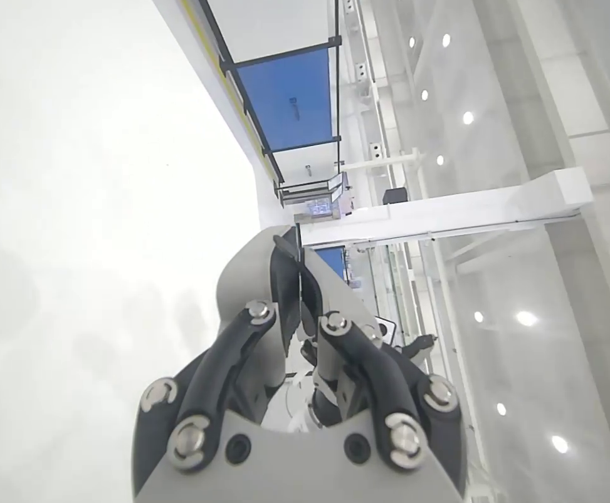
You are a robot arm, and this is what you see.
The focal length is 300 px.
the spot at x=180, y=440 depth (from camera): 6 centimetres
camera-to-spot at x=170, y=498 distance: 6 centimetres
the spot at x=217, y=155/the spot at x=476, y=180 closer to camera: The spot at x=217, y=155
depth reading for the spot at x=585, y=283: 340 centimetres
